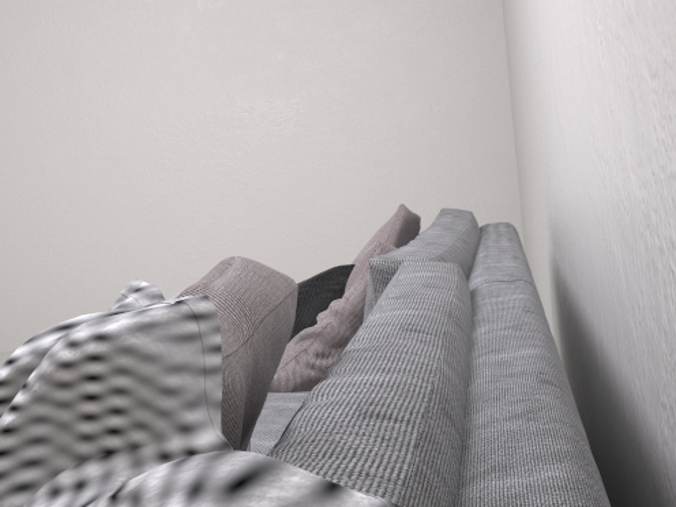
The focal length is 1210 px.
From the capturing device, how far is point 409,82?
6.59 metres

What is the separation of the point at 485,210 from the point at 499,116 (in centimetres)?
52

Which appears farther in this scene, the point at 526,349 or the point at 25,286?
the point at 25,286

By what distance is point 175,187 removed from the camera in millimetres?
6811

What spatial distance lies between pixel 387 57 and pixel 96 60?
1.67m

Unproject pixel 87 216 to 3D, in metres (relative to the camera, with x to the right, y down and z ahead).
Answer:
(-1.43, -0.22, 6.89)

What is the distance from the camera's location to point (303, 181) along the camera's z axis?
264 inches

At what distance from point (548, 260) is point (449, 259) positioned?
1.45 metres

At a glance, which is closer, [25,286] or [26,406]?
[26,406]

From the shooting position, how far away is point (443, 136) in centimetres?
660

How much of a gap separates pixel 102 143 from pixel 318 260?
140cm

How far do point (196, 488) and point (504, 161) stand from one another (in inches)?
242

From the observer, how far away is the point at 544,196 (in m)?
3.34

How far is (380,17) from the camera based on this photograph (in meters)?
6.58

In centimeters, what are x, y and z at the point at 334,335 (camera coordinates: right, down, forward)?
(-1, 17, 251)

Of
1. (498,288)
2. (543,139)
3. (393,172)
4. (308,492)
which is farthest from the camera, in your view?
(393,172)

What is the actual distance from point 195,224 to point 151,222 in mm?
254

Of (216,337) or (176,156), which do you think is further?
(176,156)

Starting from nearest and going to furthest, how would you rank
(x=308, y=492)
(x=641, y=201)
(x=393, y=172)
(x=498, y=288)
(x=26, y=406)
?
1. (x=308, y=492)
2. (x=26, y=406)
3. (x=641, y=201)
4. (x=498, y=288)
5. (x=393, y=172)

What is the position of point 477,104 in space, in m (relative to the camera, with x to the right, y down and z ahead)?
(0.76, -0.81, 6.56)

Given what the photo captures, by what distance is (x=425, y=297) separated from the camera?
1.44m

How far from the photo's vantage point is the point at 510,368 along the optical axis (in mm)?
1140

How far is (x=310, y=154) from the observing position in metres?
6.70
